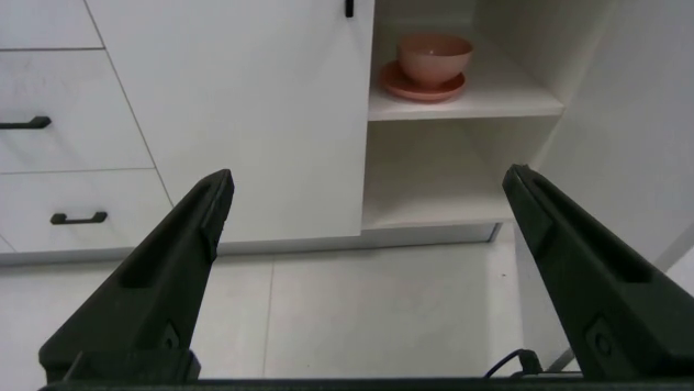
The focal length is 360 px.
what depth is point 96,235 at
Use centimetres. 74.7 centimetres
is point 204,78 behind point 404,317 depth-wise No
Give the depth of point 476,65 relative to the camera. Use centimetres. 77.9 centimetres
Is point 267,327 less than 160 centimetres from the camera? Yes
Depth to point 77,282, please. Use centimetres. 81.8 centimetres
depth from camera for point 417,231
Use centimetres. 88.7 centimetres
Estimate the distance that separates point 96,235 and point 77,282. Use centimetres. 16.5 centimetres
